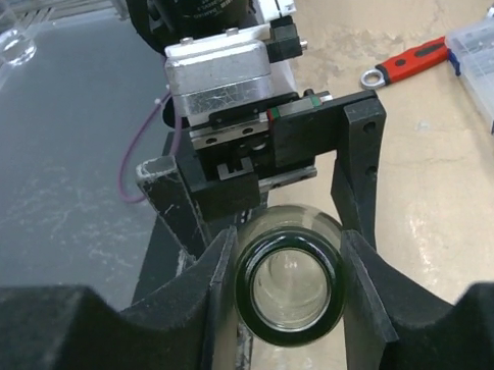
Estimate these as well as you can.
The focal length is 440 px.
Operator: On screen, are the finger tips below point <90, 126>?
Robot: Yes.
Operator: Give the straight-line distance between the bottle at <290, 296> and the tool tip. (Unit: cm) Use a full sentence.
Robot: The gap between the jaw tips and the bottle at <290, 296> is about 3.2 centimetres.
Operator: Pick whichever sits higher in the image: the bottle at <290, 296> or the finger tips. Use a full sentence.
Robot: The finger tips are higher in the image.
